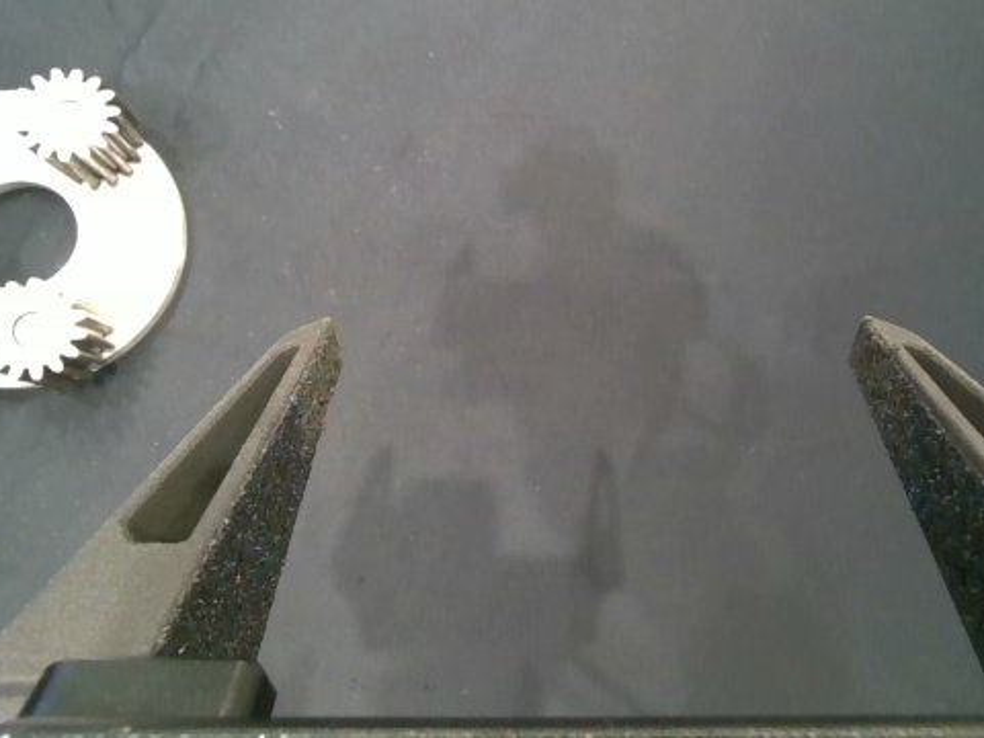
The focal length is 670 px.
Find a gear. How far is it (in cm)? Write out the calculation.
Position in the image: (80, 134)
Endpoints: (52, 165), (107, 88)
Apparent span = √((107 − 52)² + (165 − 88)²) = 95 px
True span ≈ 4.1 cm
Distance = focal length × true span ÷ apparent span = 670 × 4.1 ÷ 95 = 28.9 cm
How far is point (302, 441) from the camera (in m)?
0.11
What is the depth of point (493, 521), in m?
0.32
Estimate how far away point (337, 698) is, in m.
0.29
